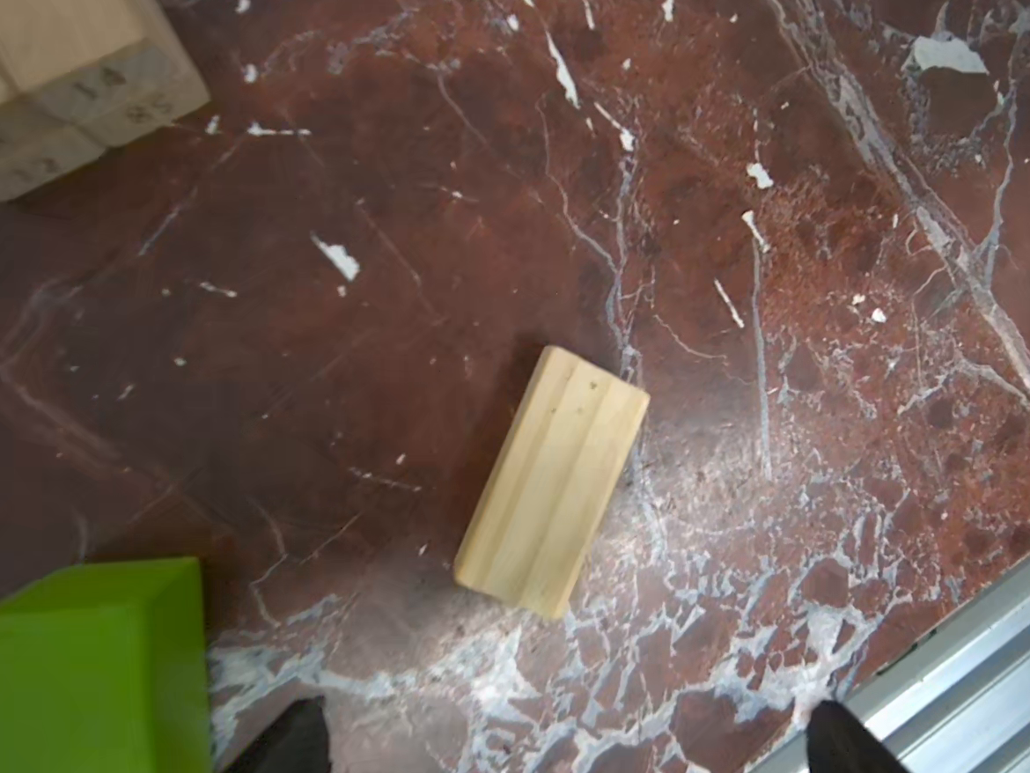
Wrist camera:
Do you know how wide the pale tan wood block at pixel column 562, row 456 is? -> 3.0 centimeters
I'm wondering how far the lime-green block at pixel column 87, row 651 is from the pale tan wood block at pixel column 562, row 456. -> 10.4 centimeters
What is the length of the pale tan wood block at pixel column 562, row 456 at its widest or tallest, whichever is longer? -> 6.0 centimeters
